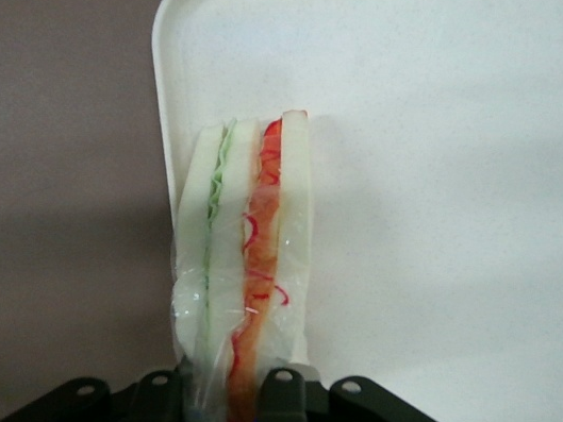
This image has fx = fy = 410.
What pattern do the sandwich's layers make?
They form stripes of white, green and orange-red.
Depth reading at the cream tray at [457, 163]?
20.2 centimeters
How far off is the cream tray at [457, 163] from the sandwich at [249, 249]?
12.1 centimeters
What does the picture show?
A wrapped sandwich on a white tray, with black gripper jaws at the bottom edge.
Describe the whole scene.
A layered sandwich in clear wrapping lies near the left side of a white tray with a rounded corner. A plain brownish surface is visible to the left of the tray. Black gripper parts with grey screws reach in from the bottom.
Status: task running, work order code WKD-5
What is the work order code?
The work order code is WKD-5.
For my depth test, please say which of the spot at pixel [447, 288] and the sandwich at [249, 249] is the farther object.
The spot at pixel [447, 288]
